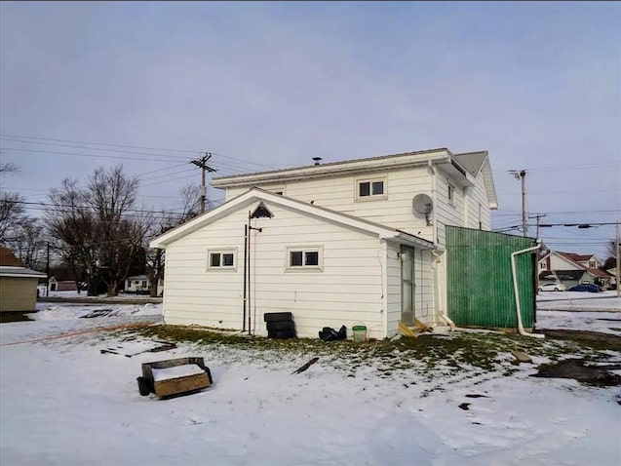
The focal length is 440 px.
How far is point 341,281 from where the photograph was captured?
1099 cm

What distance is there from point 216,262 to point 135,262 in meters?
39.2

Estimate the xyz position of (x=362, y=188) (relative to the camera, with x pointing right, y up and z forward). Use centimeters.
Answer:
(166, 143, 1417)

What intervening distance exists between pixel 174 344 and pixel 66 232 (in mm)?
42617

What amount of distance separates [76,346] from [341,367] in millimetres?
7268

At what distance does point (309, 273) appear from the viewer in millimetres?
11469

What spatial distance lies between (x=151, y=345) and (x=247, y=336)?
2.35m

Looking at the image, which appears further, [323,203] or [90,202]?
[90,202]

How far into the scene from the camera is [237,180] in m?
16.5

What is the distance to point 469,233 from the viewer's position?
1349 cm

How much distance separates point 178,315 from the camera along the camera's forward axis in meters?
13.6

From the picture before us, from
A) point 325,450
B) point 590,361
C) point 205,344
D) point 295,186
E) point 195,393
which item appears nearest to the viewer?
point 325,450

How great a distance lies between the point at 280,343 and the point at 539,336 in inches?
269

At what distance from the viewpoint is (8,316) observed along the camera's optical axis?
20891 millimetres

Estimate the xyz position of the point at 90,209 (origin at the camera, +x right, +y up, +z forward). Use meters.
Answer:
(-23.45, 2.54, 46.85)

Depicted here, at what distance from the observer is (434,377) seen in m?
7.33

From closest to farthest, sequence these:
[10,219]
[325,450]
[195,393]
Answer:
[325,450] < [195,393] < [10,219]

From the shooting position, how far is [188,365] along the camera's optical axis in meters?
7.63

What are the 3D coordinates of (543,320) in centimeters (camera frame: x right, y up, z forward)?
(901, -337, 1704)

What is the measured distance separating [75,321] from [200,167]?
14559 millimetres

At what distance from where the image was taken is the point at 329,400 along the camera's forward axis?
251 inches

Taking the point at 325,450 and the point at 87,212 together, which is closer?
the point at 325,450

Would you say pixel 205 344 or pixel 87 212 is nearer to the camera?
pixel 205 344
